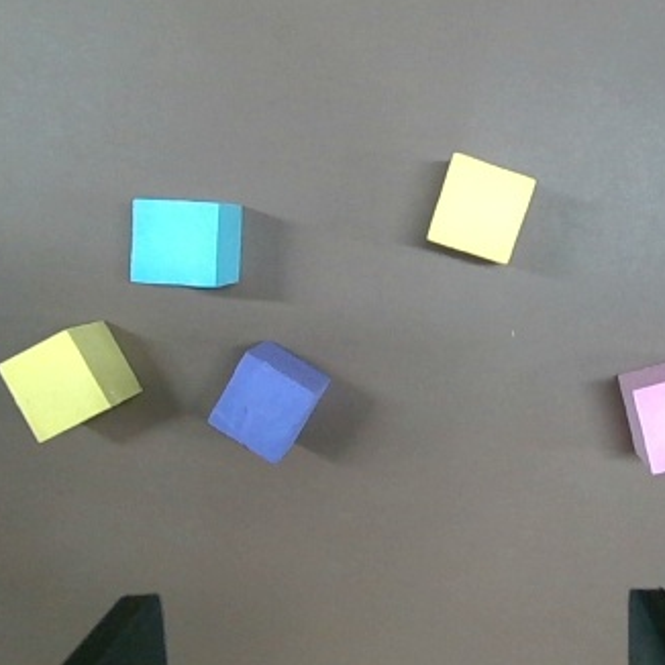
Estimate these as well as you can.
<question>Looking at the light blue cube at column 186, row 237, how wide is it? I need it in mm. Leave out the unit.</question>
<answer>76</answer>
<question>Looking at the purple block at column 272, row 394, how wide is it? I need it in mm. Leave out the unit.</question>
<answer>61</answer>
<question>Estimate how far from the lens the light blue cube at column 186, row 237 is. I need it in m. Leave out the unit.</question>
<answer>0.547</answer>
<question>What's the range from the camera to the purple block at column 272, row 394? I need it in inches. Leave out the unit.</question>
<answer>21.9</answer>
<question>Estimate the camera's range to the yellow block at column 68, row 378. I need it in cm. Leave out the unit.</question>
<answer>55.8</answer>
